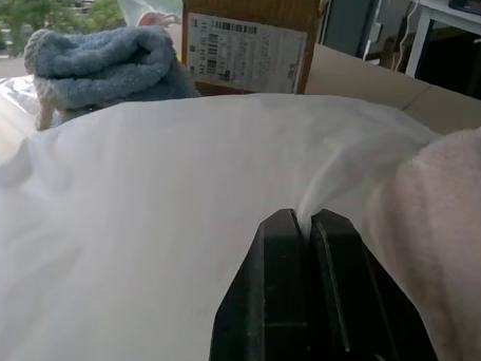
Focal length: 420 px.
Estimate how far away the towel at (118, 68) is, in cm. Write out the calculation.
Physical size: about 12.8 cm
Opposite edges: (28, 71), (182, 66)
Size in pixels = sqrt((182 - 28)^2 + (71 - 66)^2) = 154 px
Distance from the camera = focal length * physical size / size in pixels = 420 * 12.8 / 154 = 34.9 cm
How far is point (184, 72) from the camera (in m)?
0.394
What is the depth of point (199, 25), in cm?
43.7
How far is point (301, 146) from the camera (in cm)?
14.4
